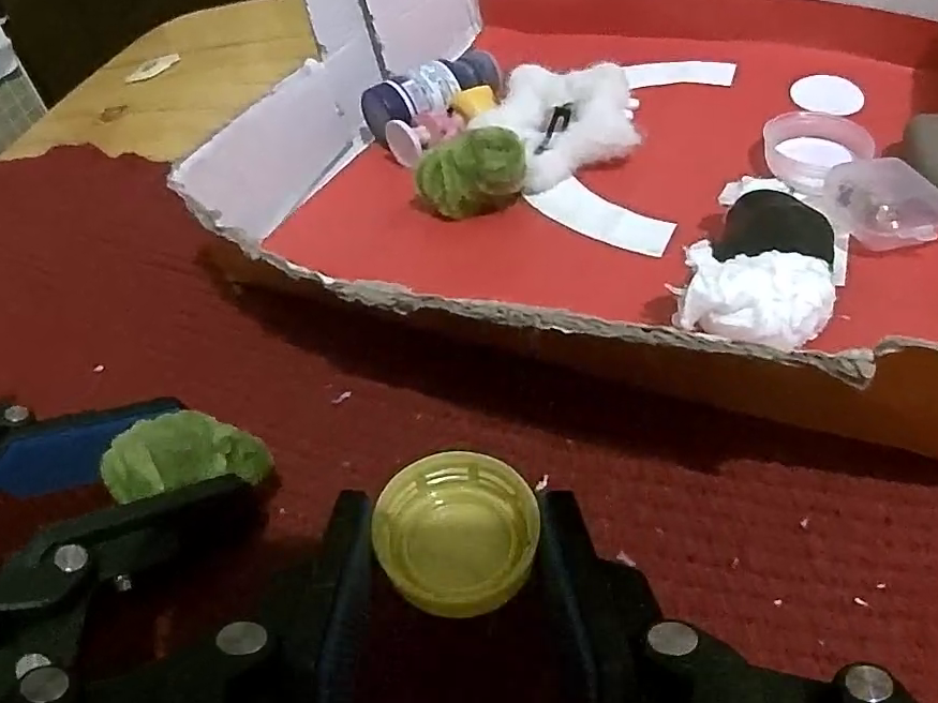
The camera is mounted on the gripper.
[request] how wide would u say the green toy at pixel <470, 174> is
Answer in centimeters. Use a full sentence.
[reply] The green toy at pixel <470, 174> is approximately 3.8 cm in width.
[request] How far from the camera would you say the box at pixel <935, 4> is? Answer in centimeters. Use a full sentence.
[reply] Looking through the camera, the box at pixel <935, 4> is about 19.6 cm away.
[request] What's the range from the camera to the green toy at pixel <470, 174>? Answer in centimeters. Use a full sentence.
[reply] Along the camera's viewing axis, the green toy at pixel <470, 174> is 20.2 cm out.
